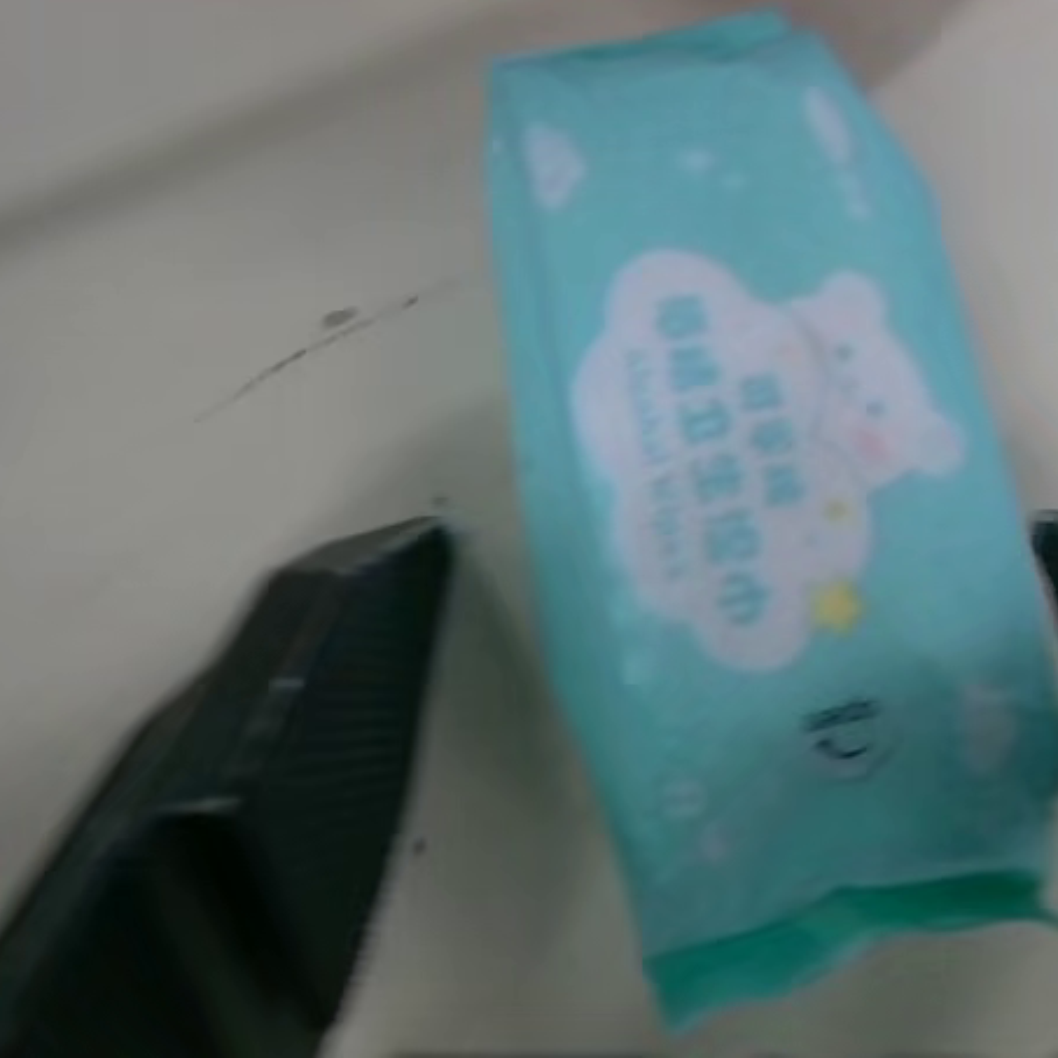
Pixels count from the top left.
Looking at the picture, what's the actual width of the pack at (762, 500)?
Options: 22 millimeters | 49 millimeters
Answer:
49 millimeters
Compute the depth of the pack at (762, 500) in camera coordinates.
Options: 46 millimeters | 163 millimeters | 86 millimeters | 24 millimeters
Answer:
86 millimeters
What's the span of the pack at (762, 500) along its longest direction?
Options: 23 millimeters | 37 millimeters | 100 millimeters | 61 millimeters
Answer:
100 millimeters
